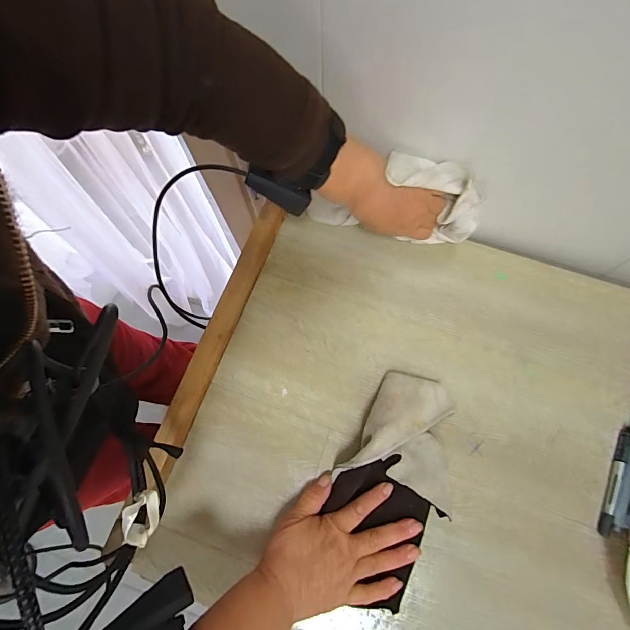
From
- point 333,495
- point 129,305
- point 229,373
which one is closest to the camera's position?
point 333,495

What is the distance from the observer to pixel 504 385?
0.42 metres

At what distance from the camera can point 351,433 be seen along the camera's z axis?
418 millimetres

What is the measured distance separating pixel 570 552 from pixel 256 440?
352 mm

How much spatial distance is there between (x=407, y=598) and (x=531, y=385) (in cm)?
26.5

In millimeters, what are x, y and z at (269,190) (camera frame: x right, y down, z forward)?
(-45, -125, 356)

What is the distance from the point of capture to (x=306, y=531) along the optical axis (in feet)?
1.17

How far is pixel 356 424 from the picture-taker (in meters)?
0.42

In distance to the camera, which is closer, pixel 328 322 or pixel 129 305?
pixel 328 322

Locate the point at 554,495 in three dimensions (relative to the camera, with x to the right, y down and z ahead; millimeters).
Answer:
(258, 194, 388)

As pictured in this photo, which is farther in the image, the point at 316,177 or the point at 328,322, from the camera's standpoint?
the point at 328,322

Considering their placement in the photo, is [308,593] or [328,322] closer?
[308,593]

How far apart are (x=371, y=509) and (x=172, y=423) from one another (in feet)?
0.76

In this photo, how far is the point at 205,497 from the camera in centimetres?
40.3

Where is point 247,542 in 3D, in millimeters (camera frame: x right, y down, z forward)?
(-71, 239, 387)

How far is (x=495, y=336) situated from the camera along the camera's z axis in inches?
17.29

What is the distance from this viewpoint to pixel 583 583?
0.37 meters

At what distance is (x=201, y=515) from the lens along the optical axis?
401 mm

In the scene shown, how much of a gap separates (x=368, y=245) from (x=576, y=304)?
0.892ft

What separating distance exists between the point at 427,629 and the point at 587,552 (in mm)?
183

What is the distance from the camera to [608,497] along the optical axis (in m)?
0.38

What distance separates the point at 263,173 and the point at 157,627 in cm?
38.8

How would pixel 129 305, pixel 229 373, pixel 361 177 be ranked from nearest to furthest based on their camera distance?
pixel 361 177
pixel 229 373
pixel 129 305
